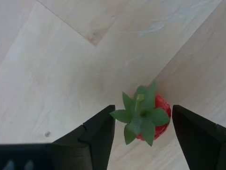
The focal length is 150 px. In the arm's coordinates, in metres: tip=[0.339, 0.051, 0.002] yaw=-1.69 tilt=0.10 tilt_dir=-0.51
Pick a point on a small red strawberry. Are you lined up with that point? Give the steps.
Small red strawberry: pixel (145, 119)
Where the gripper would land: (145, 113)
Offset right in the image: about -0.002 m
Offset up in the image: about 0.004 m
Image right, in the arm's axes = (cos(yaw), sin(yaw)) = (cos(-1.69), sin(-1.69)) = (-0.119, -0.993)
Image up, in the arm's axes = (-sin(yaw), cos(yaw)) = (0.993, -0.119)
Move = offset right * image right + offset up * image up = -0.002 * (-0.119, -0.993) + 0.004 * (0.993, -0.119) = (0.004, 0.002) m
New position = tip + move = (0.339, 0.051) + (0.004, 0.002) = (0.343, 0.053) m
Length of the move = sqrt(0.004^2 + 0.002^2) = 0.004 m
Lined up (within 0.02 m)? 0.004 < 0.02, so yes
